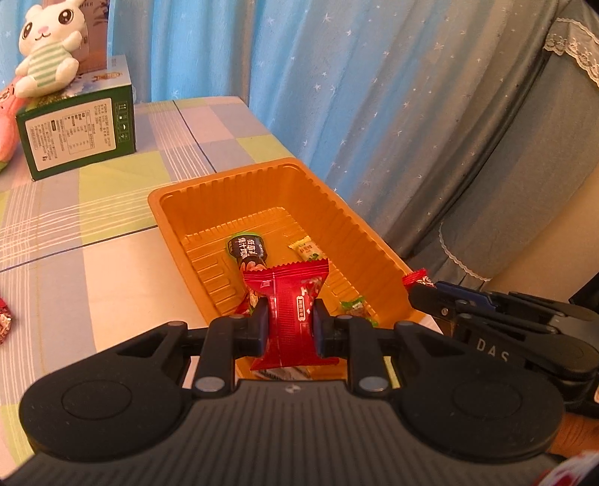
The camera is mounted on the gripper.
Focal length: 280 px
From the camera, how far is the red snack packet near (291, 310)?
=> 14 centimeters
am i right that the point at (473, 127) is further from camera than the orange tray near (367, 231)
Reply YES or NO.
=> YES
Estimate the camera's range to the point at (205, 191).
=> 31 centimeters
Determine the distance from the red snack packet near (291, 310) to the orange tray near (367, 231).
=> 20 centimeters
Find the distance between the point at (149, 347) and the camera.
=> 8 centimeters
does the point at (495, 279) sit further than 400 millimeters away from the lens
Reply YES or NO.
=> YES
